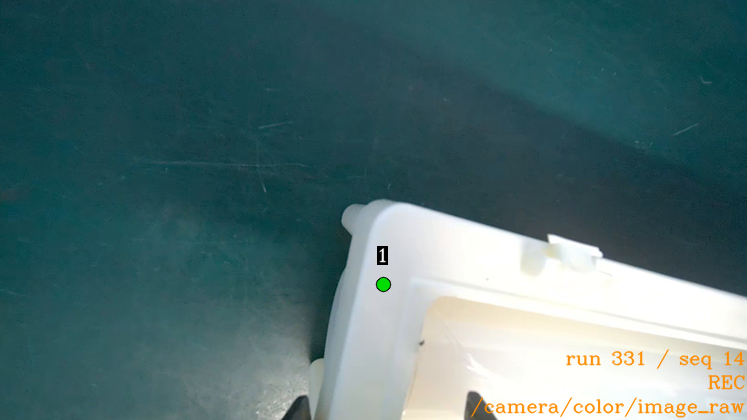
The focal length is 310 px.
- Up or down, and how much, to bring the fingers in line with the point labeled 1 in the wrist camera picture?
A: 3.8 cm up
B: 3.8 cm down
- A
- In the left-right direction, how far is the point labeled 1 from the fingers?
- 0.2 cm to the left.
